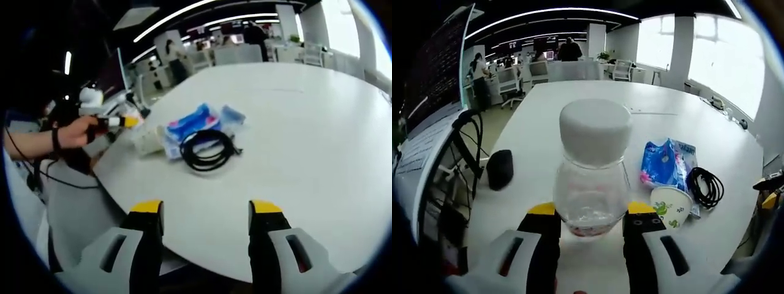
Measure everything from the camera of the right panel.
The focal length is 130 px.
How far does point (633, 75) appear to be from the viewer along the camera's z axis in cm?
290.3

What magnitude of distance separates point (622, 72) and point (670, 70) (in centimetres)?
128.3

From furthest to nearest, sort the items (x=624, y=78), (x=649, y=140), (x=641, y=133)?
(x=624, y=78) → (x=641, y=133) → (x=649, y=140)

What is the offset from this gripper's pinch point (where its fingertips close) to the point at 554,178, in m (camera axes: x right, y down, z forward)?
(-0.066, 0.010, 0.103)

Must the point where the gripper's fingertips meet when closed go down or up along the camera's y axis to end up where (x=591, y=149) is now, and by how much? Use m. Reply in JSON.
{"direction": "up", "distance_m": 0.049}

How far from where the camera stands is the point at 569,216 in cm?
7.7

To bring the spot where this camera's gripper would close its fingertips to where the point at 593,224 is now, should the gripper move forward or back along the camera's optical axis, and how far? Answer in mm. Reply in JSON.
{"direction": "back", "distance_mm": 50}

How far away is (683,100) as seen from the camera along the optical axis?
0.772 metres

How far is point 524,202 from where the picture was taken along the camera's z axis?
18.2 centimetres

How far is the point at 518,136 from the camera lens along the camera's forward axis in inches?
12.65

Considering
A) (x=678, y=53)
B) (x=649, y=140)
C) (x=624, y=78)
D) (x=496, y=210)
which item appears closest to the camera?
(x=496, y=210)

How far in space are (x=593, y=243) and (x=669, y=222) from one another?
4.09 inches

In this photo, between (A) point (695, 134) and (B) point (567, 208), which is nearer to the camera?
(B) point (567, 208)

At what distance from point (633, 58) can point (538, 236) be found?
509.7 centimetres

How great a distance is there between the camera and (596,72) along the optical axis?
3.121ft

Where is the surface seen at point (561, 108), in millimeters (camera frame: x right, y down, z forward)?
(-115, -140, 464)

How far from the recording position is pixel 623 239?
0.146 metres

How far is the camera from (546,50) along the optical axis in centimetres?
235.1

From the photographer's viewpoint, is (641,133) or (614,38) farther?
(614,38)

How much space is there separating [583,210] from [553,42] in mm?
3475

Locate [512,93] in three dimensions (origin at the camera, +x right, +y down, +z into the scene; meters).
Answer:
(-1.780, -1.173, 2.325)

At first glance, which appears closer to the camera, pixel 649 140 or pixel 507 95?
pixel 649 140

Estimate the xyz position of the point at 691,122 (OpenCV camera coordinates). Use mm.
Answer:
(467, -111, 465)

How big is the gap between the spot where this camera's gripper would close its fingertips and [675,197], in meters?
0.115

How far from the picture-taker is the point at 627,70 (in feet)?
9.405

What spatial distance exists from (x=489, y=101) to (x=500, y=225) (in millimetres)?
3478

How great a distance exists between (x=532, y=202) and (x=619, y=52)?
5.923 m
